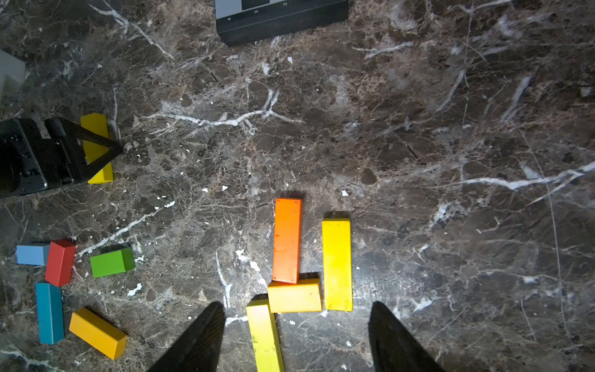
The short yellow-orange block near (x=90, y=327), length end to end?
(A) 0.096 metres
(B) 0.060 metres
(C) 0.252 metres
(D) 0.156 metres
(A)
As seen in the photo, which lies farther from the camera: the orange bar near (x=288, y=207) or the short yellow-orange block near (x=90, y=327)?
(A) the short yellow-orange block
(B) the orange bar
(A)
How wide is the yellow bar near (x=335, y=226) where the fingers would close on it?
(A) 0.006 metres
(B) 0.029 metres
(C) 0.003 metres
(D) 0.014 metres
(B)
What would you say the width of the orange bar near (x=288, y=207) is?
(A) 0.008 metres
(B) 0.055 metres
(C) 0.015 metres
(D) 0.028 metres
(D)
